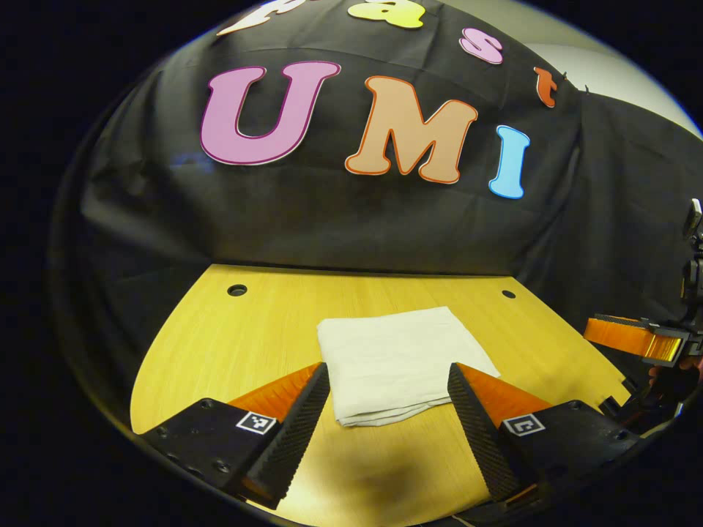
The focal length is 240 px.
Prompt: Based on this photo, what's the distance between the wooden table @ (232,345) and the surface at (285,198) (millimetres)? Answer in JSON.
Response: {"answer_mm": 379}

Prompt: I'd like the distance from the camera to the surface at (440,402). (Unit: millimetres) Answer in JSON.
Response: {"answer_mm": 278}

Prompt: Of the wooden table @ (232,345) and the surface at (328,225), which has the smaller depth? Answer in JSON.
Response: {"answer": "wooden table @ (232,345)"}

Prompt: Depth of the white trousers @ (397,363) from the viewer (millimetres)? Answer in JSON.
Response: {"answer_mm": 358}

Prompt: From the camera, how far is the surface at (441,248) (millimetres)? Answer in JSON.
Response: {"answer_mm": 651}

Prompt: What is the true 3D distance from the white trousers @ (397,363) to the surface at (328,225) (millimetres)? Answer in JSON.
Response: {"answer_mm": 397}

